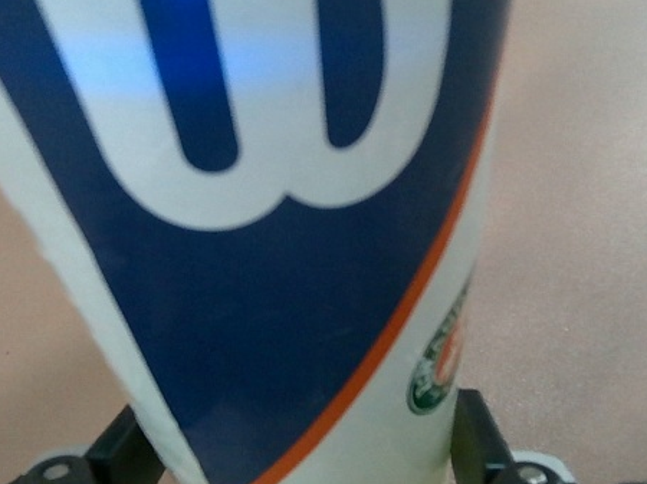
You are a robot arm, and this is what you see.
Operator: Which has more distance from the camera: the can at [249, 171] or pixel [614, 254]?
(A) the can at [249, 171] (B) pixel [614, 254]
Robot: (B) pixel [614, 254]
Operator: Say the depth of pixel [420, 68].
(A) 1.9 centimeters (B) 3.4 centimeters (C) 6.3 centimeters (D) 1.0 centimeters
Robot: (C) 6.3 centimeters
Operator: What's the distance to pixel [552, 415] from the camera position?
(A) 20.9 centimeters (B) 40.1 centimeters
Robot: (A) 20.9 centimeters
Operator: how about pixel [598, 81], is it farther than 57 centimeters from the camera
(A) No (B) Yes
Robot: (A) No
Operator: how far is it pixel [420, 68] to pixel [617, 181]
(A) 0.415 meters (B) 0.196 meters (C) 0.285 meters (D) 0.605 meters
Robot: (C) 0.285 meters
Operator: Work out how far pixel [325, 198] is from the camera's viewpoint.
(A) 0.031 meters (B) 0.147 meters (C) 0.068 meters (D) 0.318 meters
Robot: (C) 0.068 meters
